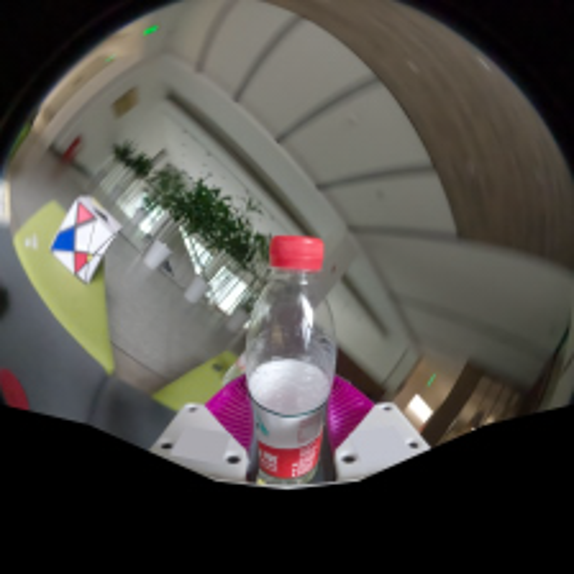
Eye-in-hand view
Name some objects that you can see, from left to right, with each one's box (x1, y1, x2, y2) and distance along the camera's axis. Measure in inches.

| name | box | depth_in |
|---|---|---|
| green potted plant | [113, 141, 154, 200] | 163.3 |
| white plant pot | [144, 241, 172, 269] | 116.7 |
| white plant pot | [184, 277, 208, 302] | 131.6 |
| green potted plant | [184, 179, 236, 302] | 124.2 |
| white plant pot | [226, 310, 249, 333] | 156.6 |

